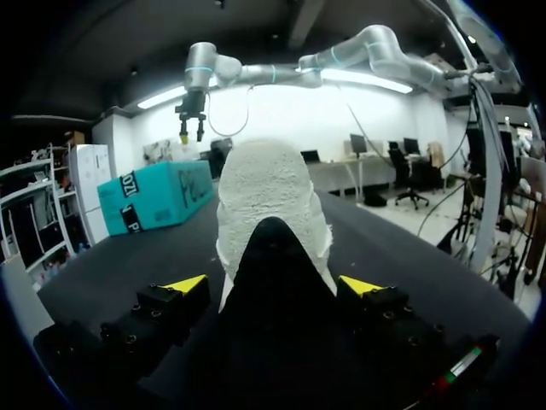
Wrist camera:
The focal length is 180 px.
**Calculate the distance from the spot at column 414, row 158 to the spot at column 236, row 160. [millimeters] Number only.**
4358

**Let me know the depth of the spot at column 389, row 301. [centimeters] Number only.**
5.8

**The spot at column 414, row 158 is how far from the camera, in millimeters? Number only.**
2943

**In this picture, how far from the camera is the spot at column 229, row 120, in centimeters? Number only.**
288.1

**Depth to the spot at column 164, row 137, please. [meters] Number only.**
2.849

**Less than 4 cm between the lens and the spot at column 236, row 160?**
no

